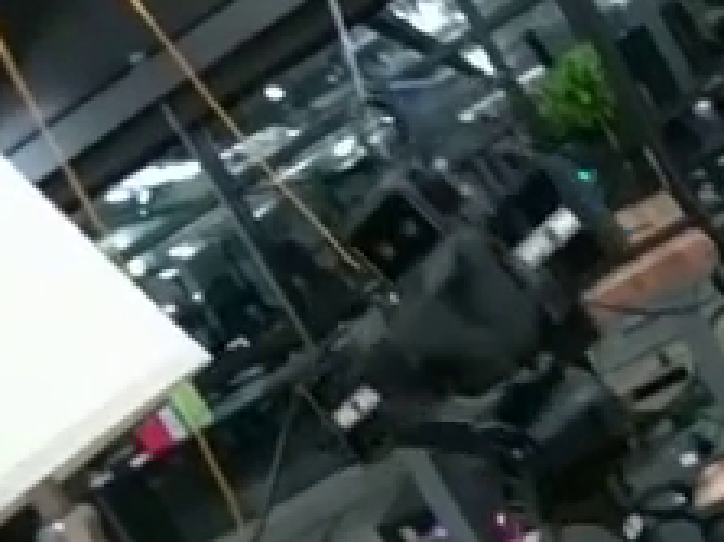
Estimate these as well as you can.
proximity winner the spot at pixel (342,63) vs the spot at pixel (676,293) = the spot at pixel (676,293)
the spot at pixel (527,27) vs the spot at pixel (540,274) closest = the spot at pixel (540,274)
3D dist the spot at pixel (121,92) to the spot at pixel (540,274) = 4.6 m
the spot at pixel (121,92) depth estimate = 4.9 m
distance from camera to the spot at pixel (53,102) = 5.0 m
